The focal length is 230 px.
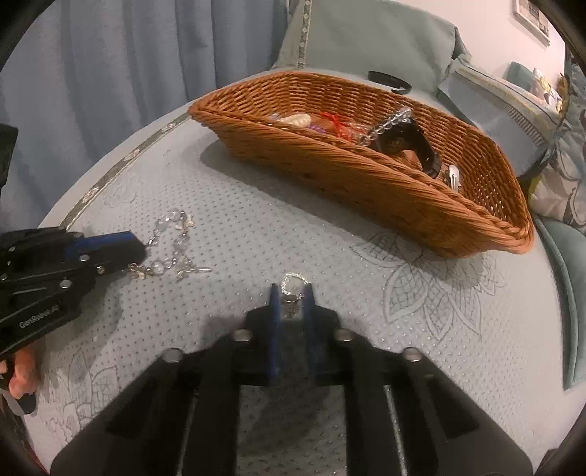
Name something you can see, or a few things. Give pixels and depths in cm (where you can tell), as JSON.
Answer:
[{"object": "small silver earring", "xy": [293, 287], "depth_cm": 12.9}, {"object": "wicker basket", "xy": [403, 190], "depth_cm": 10.3}, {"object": "silver clip", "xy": [453, 175], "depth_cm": 17.3}, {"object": "blue curtain", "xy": [109, 73]}, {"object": "bead bracelet", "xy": [388, 124]}, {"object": "black watch", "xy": [414, 143], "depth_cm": 16.9}]

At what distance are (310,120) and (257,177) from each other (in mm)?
77

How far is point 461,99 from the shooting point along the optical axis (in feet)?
1.64

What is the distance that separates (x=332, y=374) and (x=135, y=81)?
673 millimetres

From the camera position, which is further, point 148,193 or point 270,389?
point 148,193

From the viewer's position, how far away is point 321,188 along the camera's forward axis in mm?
171

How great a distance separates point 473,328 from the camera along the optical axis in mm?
107

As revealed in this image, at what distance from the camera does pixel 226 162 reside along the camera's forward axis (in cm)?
21.0

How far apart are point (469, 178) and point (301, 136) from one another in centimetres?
20.4

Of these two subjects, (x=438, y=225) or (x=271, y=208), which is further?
(x=271, y=208)

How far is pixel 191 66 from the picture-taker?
48.5cm

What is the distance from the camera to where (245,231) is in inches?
6.10

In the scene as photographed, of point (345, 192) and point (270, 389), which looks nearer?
point (270, 389)

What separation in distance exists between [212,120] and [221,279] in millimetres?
116

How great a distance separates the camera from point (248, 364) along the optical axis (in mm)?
67

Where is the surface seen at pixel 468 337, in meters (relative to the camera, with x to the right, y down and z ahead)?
(0.116, 0.066, 0.104)

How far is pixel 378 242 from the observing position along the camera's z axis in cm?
15.1

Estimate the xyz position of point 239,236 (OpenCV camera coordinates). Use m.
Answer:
(-0.036, -0.001, 0.152)
